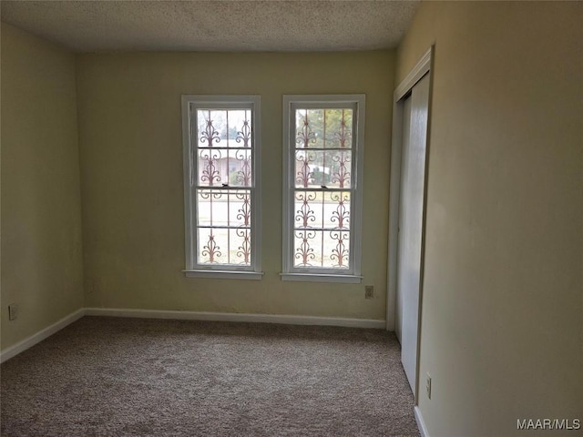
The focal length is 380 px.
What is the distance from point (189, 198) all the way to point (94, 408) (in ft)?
6.17

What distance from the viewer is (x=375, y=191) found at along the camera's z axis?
3.43 m

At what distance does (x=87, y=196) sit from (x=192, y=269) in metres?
1.24

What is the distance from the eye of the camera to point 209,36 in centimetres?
302

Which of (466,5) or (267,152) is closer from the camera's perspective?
(466,5)

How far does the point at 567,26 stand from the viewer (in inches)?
33.0

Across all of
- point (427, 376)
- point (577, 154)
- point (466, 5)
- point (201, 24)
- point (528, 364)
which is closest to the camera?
point (577, 154)

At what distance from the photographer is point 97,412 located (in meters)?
2.25

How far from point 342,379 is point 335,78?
2483 millimetres

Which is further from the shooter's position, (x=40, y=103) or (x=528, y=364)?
(x=40, y=103)

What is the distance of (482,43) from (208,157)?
267cm

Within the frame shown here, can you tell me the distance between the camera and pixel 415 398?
2242mm

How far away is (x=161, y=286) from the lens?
3.72 metres

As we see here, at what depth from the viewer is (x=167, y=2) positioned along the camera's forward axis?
241 cm

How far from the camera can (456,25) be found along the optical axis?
5.30 ft

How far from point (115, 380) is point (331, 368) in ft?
5.01

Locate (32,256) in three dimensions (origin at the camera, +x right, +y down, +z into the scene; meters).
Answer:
(-2.15, 0.31, 3.12)

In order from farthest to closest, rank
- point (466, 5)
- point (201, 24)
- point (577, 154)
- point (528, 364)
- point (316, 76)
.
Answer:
1. point (316, 76)
2. point (201, 24)
3. point (466, 5)
4. point (528, 364)
5. point (577, 154)

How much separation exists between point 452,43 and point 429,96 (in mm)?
374

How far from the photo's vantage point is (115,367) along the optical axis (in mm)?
2779

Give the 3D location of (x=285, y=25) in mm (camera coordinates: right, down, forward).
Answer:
(-43, -1414, 2762)

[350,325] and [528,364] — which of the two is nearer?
[528,364]

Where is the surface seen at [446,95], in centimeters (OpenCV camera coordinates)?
(73, -58, 176)
